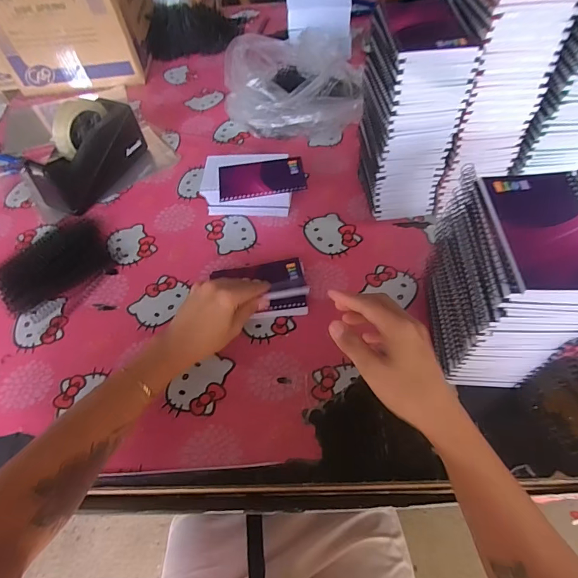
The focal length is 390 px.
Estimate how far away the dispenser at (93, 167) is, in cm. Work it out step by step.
Endpoints: (28, 185), (137, 119)
Actual span: about 21.6 cm
Apparent span = sqrt((137 - 28)^2 + (185 - 119)^2) = 127 px
Depth = focal length * actual span / apparent span = 390 * 21.6 / 127 = 66.3 cm
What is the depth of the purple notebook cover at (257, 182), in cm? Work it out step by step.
Endpoints: (218, 185), (305, 172)
Actual span: about 13.1 cm
Apparent span = sqrt((305 - 218)^2 + (185 - 172)^2) = 88 px
Depth = focal length * actual span / apparent span = 390 * 13.1 / 88 = 58.1 cm
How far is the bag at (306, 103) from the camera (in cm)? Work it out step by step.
Endpoints: (224, 81), (363, 81)
Actual span: about 26.3 cm
Apparent span = 363 - 224 = 139 px
Depth = focal length * actual span / apparent span = 390 * 26.3 / 139 = 73.8 cm
